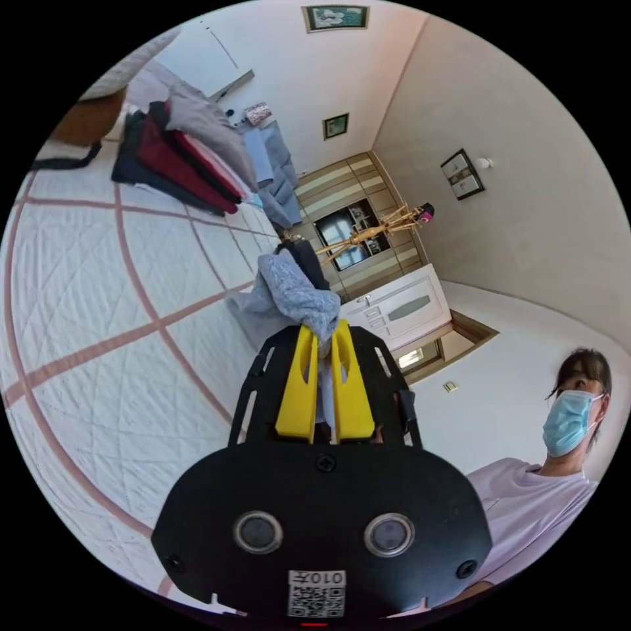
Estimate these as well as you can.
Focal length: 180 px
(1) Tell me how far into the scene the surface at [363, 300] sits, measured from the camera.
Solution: Roughly 296 centimeters.
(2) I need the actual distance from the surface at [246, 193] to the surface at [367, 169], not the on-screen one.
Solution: Roughly 516 centimeters.
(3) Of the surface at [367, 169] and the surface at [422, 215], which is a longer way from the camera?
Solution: The surface at [367, 169].
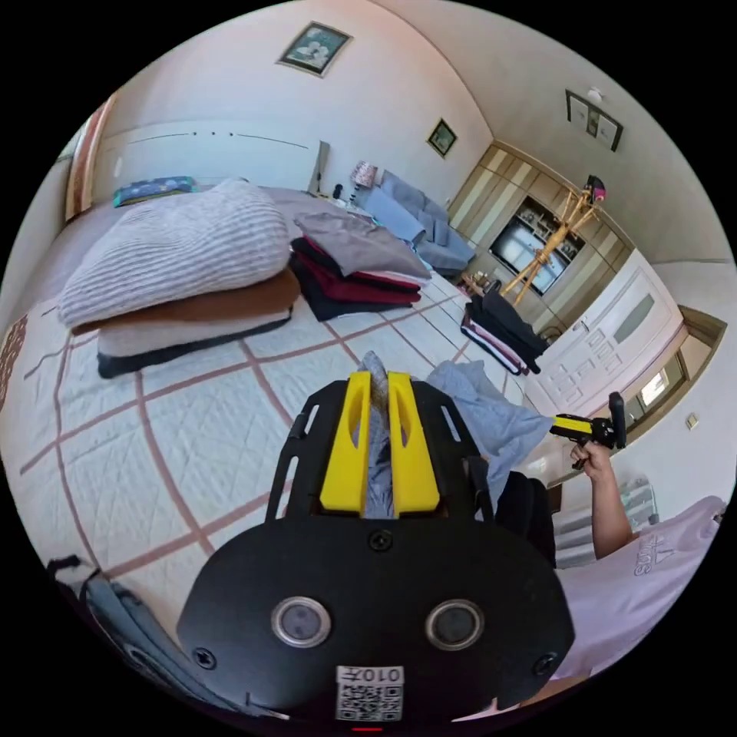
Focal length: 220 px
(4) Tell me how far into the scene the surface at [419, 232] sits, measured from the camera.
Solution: Roughly 210 centimeters.
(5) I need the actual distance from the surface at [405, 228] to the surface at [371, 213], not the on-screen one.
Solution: Roughly 60 centimeters.
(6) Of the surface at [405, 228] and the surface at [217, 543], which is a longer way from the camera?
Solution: The surface at [405, 228].
